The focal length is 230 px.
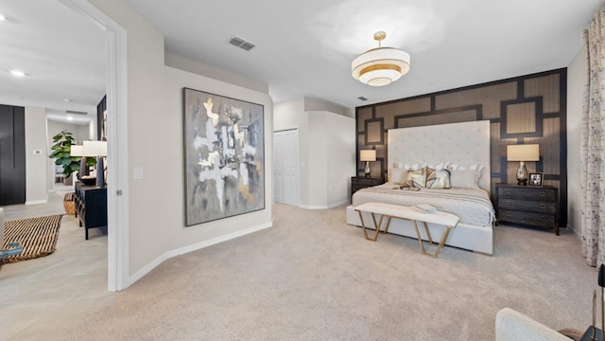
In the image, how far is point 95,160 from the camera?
500cm

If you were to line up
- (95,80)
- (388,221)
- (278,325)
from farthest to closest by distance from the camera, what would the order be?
(95,80) → (388,221) → (278,325)

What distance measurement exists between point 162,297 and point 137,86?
2.11 metres

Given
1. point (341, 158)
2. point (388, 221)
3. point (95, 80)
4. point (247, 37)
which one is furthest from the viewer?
point (341, 158)

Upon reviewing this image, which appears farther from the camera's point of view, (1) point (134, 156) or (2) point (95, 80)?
(2) point (95, 80)

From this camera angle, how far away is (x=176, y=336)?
5.40ft

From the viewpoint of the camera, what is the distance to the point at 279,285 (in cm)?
231

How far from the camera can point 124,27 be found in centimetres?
228

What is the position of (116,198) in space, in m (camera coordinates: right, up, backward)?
(-1.79, -0.27, -2.23)

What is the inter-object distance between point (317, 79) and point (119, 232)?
3883 mm

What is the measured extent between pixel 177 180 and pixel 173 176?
0.23 feet

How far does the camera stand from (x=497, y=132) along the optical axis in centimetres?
464

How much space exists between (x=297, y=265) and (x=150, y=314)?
4.74 ft

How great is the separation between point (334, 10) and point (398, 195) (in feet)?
9.26

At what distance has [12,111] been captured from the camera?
240 inches

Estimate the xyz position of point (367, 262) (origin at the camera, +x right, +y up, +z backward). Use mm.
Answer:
(777, -1107, -2785)

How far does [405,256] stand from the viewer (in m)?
2.97

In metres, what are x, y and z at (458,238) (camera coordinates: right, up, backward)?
(2.12, -0.92, -3.15)

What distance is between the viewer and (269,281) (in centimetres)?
238

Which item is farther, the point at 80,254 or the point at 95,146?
the point at 95,146

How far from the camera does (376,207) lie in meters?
3.52

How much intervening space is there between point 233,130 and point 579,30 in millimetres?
4661
